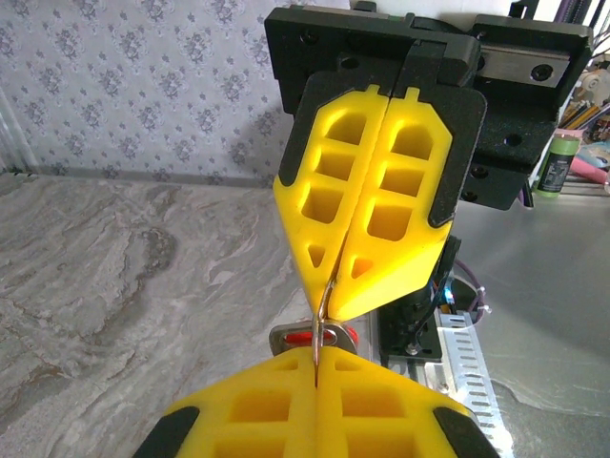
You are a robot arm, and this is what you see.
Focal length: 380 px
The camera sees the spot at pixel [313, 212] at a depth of 11.4 cm.
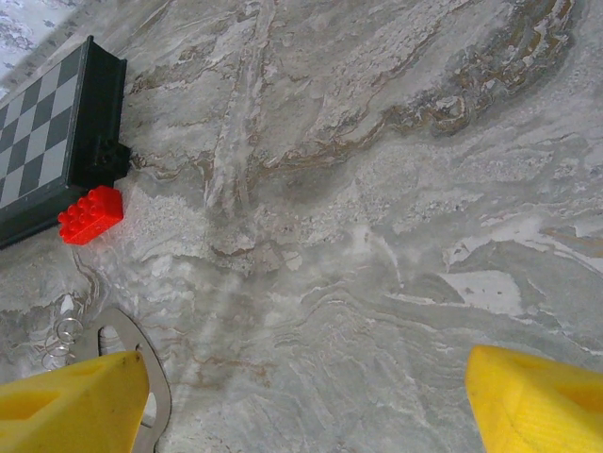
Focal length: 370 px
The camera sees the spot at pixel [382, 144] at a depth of 22.1 cm.
